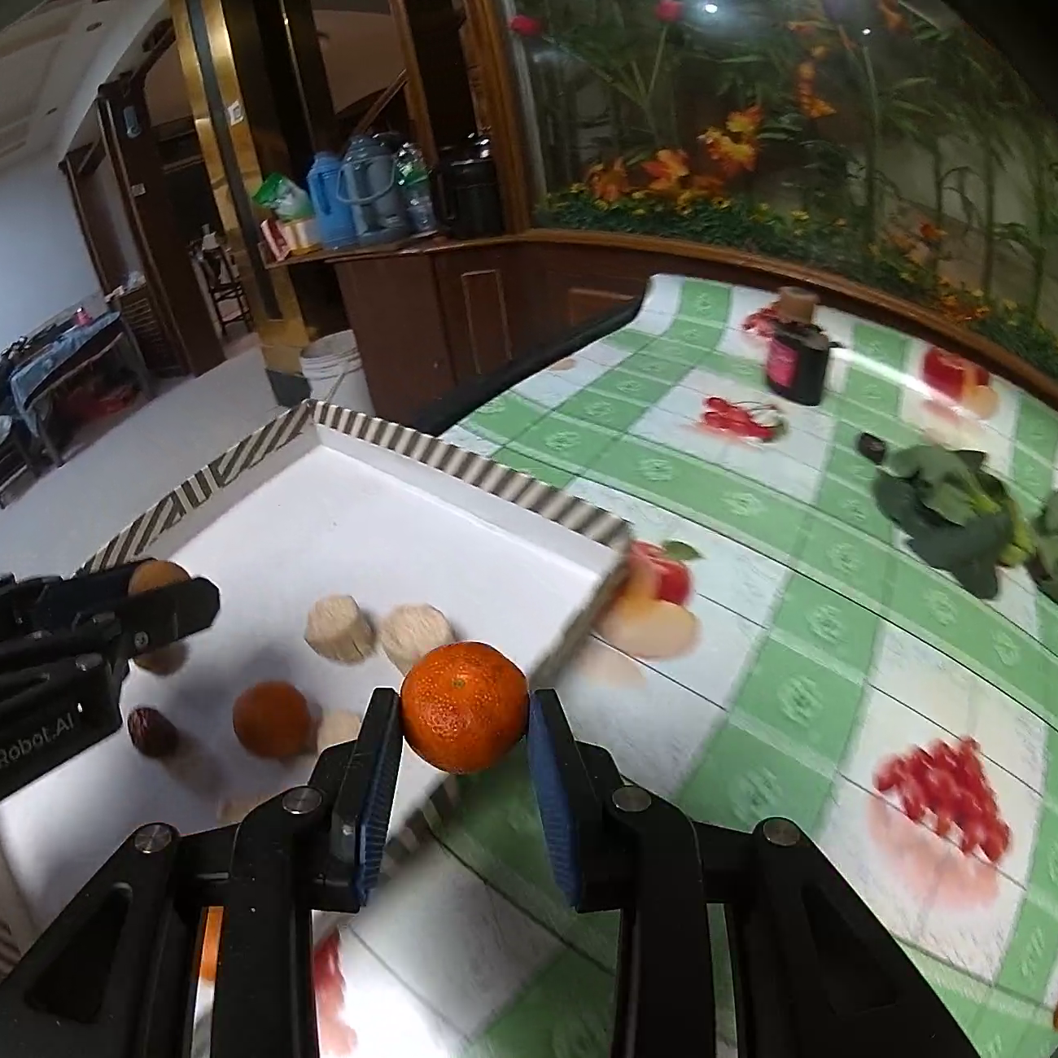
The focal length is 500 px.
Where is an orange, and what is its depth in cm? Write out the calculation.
Pixel: (461, 696)
Opposite edges: (416, 752), (508, 660)
Span in the image = √((508 - 416)² + (752 - 660)²) = 130 px
Real span ≈ 3.2 cm
Distance from the camera = focal length × real span / span in the image = 500 × 3.2 / 130 = 12.3 cm
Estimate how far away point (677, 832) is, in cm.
6.7
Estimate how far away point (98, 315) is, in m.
3.176
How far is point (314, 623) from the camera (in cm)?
21.1
